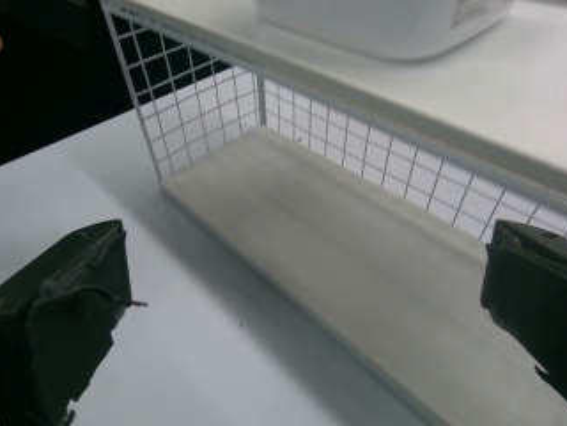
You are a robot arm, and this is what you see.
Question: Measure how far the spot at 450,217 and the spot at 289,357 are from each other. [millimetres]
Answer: Straight line: 207 millimetres.

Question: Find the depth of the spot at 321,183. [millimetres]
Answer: Its depth is about 399 millimetres.

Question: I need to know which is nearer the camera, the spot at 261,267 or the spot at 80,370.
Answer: The spot at 80,370.

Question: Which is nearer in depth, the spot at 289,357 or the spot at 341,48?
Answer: The spot at 341,48 is the nearer one.

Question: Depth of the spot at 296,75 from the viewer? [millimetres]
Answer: Around 178 millimetres.

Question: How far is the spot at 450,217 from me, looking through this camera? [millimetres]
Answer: Approximately 375 millimetres.

